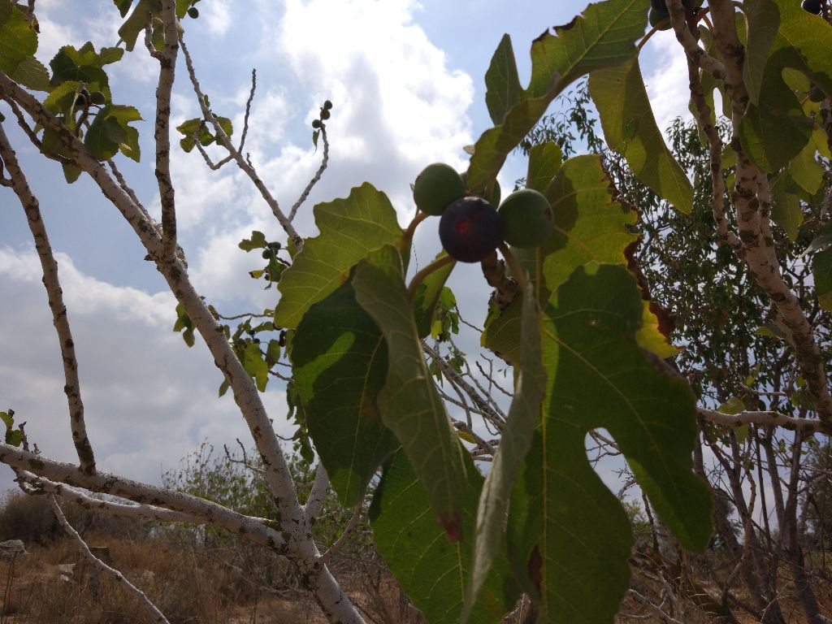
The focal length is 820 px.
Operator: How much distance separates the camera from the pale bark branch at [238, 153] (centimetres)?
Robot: roughly 128.8 centimetres
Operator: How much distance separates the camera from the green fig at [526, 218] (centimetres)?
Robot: roughly 40.7 centimetres
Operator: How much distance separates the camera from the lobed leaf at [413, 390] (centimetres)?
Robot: roughly 34.3 centimetres
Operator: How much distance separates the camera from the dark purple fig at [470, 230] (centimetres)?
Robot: roughly 39.8 centimetres
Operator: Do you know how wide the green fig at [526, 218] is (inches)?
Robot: roughly 1.1 inches
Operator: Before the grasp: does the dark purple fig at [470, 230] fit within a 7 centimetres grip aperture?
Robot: yes
